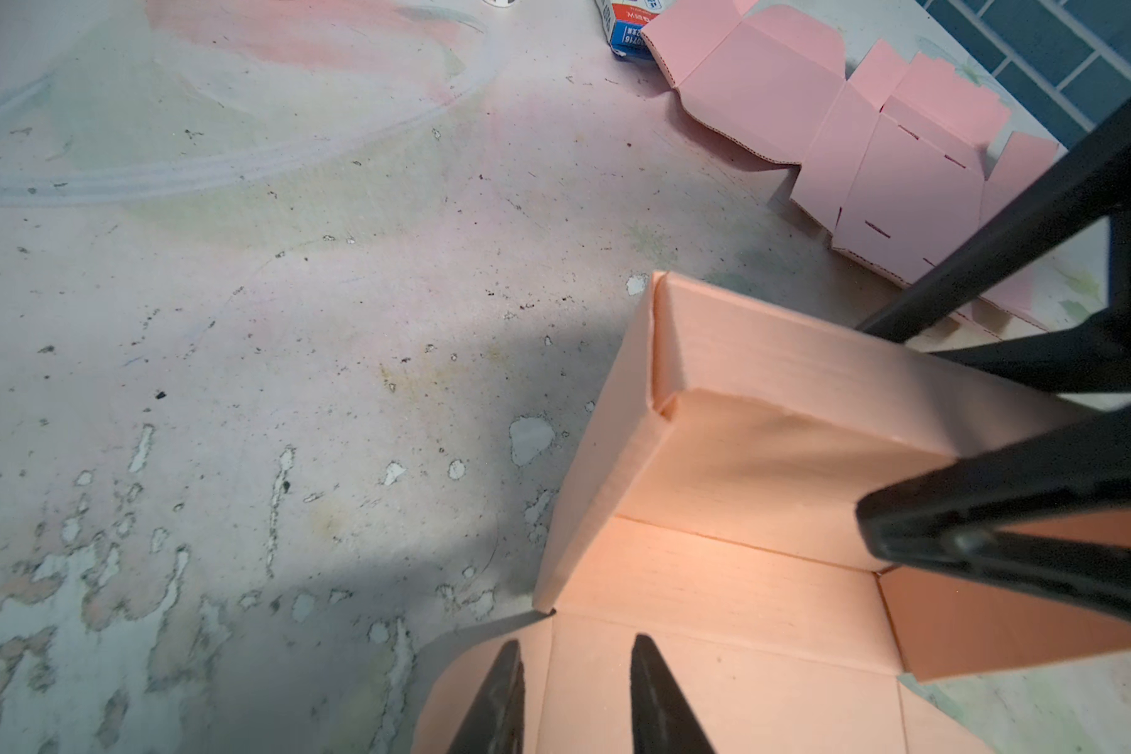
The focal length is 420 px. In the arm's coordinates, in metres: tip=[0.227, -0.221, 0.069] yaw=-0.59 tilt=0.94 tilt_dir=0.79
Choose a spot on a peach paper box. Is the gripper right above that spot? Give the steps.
Peach paper box: at (760, 412)
Going straight down, the gripper lands at: (525, 648)
Error right in the picture ≈ 0.024 m
Error up in the picture ≈ 0.039 m
Picture right, in the arm's axes = (cos(yaw), sin(yaw)) = (cos(-0.59), sin(-0.59)) = (0.831, -0.556)
Picture up, in the arm's axes = (-sin(yaw), cos(yaw)) = (0.556, 0.831)
Move = error right × picture right + error up × picture up = 0.024 × (0.831, -0.556) + 0.039 × (0.556, 0.831) = (0.042, 0.019) m
Target = tip + move = (0.227, -0.221) + (0.042, 0.019) = (0.269, -0.202) m
Distance to move = √(0.042² + 0.019²) = 0.046 m
Lined up (within 0.02 m)? 0.046 ≥ 0.02, so no
